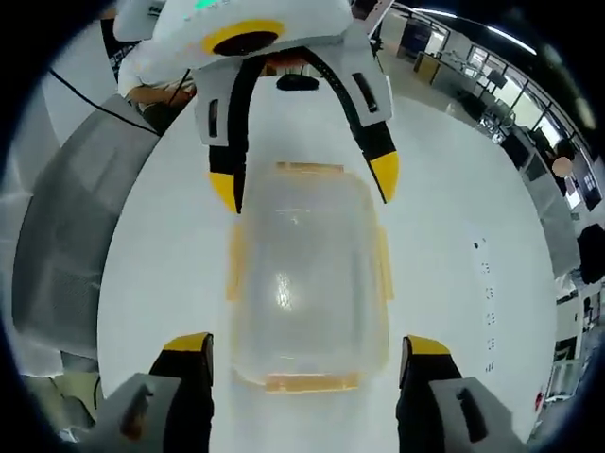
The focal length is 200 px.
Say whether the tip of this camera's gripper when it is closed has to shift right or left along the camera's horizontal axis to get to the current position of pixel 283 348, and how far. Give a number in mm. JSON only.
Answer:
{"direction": "left", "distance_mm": 32}

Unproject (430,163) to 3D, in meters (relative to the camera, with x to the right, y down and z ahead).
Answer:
(0.241, -0.149, 0.302)

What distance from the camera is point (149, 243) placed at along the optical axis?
20.8 cm

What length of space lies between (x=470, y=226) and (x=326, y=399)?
0.337 metres

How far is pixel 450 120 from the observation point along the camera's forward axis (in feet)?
1.381

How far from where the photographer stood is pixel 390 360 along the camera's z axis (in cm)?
17.4

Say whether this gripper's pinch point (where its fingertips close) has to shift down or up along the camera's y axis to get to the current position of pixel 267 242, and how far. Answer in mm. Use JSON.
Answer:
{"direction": "up", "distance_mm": 55}

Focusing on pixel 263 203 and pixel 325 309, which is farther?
pixel 263 203

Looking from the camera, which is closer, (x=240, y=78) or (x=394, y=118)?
(x=240, y=78)

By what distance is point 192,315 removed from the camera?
0.592ft

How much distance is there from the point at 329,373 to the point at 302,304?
7.9 cm

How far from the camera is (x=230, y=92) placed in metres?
0.090

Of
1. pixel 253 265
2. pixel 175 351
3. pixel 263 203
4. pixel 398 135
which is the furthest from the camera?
pixel 398 135

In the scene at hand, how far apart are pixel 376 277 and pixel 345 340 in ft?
0.252

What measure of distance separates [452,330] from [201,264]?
322 mm

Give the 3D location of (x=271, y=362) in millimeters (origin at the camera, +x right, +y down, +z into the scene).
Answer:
(-32, 120, 170)

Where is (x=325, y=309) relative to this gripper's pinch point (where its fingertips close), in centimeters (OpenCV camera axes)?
(1.1, 1.3, 6.7)

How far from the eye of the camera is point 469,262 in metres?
0.227

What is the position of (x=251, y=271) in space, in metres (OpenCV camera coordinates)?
(-0.055, 0.031, 0.205)

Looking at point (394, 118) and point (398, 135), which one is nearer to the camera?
point (398, 135)

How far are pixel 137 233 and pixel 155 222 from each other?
3.6cm

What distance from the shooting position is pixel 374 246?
22.6 cm

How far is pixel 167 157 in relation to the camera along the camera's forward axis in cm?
27.0

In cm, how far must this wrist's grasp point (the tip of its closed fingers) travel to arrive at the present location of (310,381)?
9.2

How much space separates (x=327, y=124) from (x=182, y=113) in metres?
0.340

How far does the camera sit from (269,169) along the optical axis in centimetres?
26.1

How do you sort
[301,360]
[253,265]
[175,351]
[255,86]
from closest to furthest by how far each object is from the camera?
[175,351] → [301,360] → [253,265] → [255,86]
